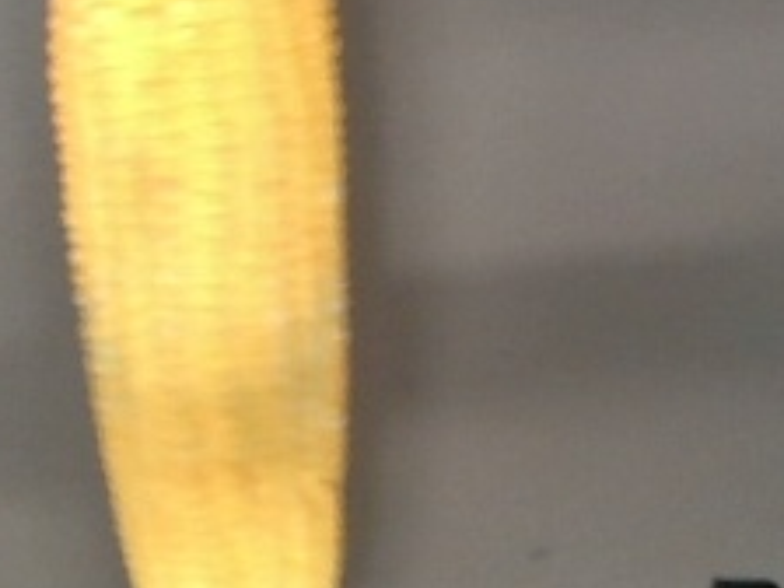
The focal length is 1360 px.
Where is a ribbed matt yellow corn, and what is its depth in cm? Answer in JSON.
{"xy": [197, 33], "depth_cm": 23.0}
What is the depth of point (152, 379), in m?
0.25
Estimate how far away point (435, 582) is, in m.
0.31
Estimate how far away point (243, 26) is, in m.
0.23
